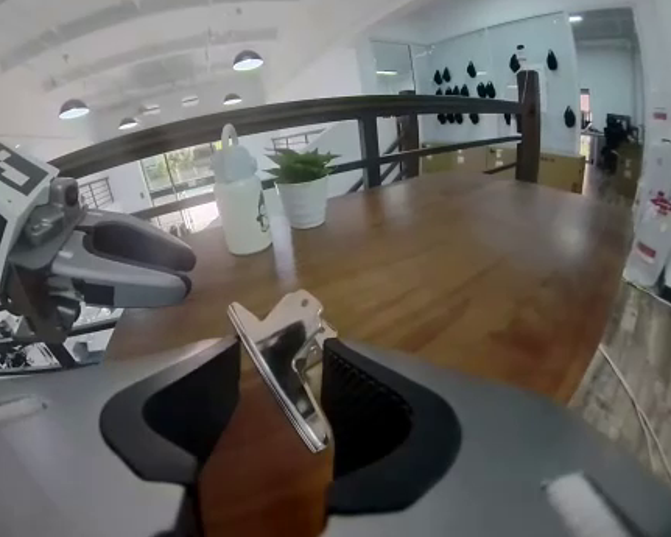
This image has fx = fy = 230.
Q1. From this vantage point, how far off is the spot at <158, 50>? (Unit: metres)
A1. 2.517m

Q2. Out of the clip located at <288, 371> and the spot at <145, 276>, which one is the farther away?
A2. The clip located at <288, 371>

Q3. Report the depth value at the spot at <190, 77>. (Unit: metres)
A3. 3.493m

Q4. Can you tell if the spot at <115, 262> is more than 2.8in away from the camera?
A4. Yes

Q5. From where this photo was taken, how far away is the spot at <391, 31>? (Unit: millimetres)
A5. 2591mm

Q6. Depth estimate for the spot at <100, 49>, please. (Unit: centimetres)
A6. 168.8cm

